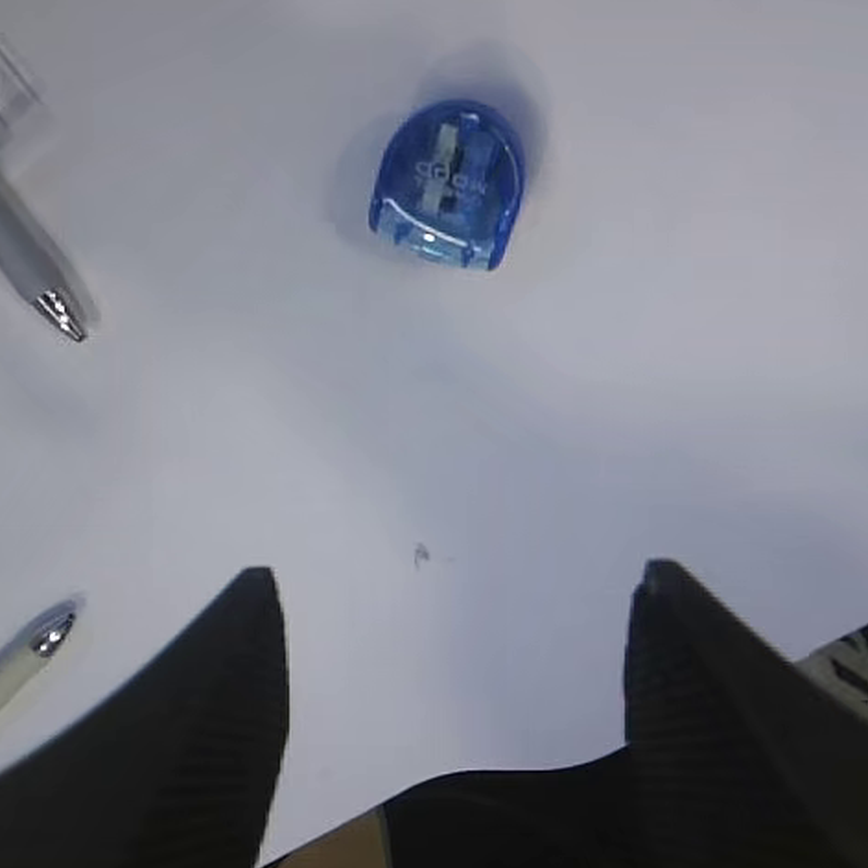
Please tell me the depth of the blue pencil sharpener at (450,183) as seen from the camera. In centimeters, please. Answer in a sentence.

Measured from the camera, the blue pencil sharpener at (450,183) is 22.2 centimeters away.

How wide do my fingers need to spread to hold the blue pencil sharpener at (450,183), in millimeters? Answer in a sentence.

The true width of the blue pencil sharpener at (450,183) is 37 millimeters.

